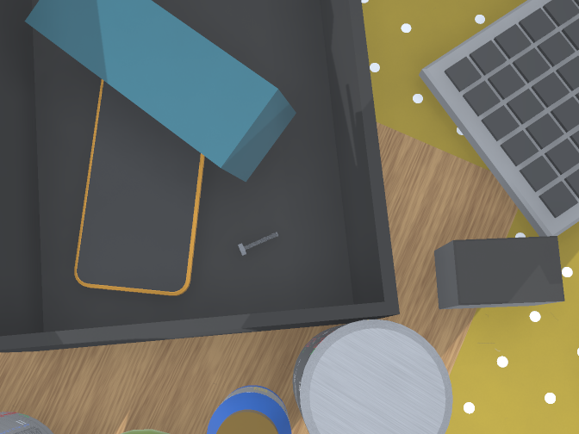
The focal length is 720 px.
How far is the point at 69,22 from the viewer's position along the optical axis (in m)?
0.394

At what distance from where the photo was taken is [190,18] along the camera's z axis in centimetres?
46.3

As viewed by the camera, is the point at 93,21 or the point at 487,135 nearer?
the point at 93,21

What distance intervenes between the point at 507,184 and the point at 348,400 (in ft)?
0.648

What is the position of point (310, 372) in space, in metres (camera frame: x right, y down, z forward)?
(0.009, 0.067, 0.311)

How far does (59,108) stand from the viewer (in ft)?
1.478

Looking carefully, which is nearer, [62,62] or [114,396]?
[114,396]

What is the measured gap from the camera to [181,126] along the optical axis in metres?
0.376

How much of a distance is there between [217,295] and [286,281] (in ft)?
0.140

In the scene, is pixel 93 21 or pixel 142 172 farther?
pixel 142 172

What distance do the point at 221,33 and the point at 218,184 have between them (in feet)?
0.330

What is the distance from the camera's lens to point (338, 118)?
1.398 ft

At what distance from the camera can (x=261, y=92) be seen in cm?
37.0

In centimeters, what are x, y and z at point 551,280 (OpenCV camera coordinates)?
(14.1, 3.4, 39.3)

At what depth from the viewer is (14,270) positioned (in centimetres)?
38.5

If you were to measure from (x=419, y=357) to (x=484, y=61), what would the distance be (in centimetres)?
21.7

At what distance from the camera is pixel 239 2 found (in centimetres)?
46.6
